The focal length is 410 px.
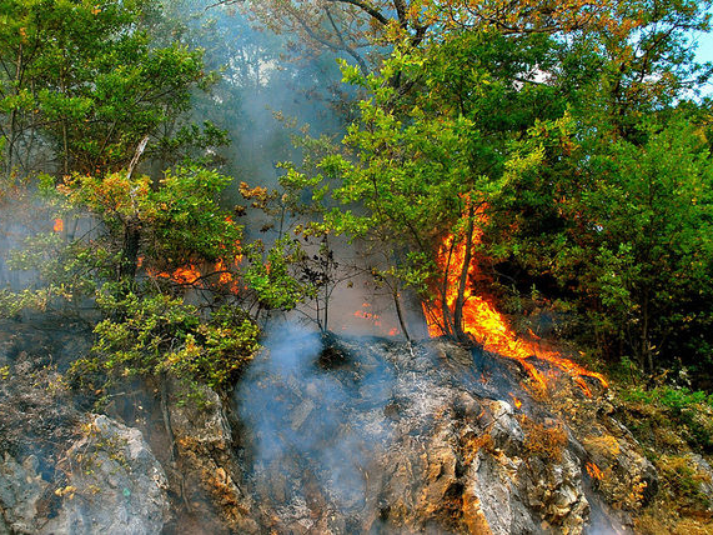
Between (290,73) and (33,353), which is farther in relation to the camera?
(290,73)

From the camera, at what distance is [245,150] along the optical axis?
69.2ft

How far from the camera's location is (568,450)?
849 centimetres

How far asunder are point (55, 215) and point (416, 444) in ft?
26.3

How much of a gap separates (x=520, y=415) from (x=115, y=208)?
904cm

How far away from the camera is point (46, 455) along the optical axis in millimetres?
5427

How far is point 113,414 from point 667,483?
37.1 feet

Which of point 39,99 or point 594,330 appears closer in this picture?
point 39,99

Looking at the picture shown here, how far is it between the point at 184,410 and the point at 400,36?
10716 millimetres

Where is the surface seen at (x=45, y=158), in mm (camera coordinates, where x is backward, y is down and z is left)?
(-9567, -2592, 7380)

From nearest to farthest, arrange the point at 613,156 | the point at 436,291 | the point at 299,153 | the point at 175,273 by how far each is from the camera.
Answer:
1. the point at 175,273
2. the point at 613,156
3. the point at 436,291
4. the point at 299,153

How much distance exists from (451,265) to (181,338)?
8.55 meters

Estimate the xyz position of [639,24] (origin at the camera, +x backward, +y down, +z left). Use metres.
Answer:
(-13.84, -8.20, -9.57)

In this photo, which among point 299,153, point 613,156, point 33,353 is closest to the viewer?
point 33,353

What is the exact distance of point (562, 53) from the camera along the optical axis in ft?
36.7

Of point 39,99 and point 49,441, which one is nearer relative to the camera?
point 49,441

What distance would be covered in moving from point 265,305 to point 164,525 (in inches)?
183

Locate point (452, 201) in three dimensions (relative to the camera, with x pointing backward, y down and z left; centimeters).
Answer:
(-997, -160, -235)

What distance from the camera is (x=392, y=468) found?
8032 millimetres

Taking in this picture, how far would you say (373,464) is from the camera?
8223 mm

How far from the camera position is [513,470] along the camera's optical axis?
769cm

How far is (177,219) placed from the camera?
738cm

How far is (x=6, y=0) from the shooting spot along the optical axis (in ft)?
23.6
